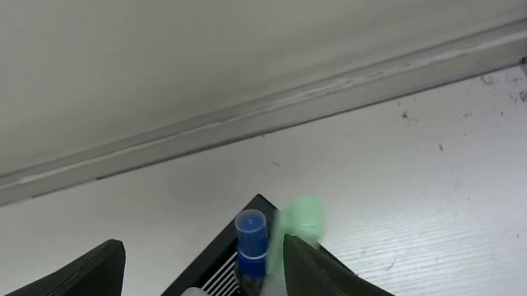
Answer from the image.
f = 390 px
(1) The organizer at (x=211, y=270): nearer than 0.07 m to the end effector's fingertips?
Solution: Nope.
